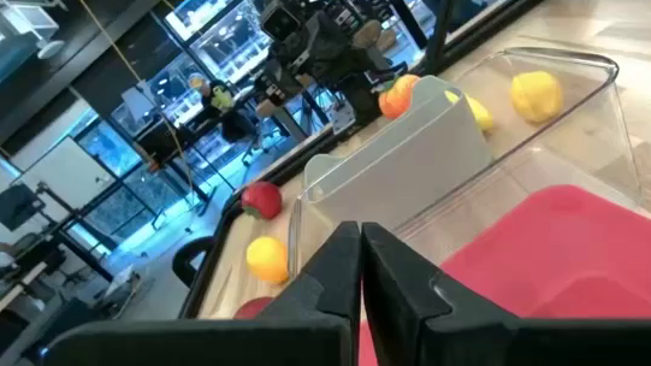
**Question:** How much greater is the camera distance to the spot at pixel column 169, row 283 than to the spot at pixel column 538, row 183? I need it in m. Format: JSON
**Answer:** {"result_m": 3.24}

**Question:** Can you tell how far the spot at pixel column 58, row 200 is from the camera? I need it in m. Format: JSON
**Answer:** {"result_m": 3.80}

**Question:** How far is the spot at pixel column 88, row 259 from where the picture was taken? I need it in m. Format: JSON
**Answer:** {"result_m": 3.85}

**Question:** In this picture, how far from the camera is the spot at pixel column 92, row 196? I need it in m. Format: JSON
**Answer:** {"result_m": 4.24}

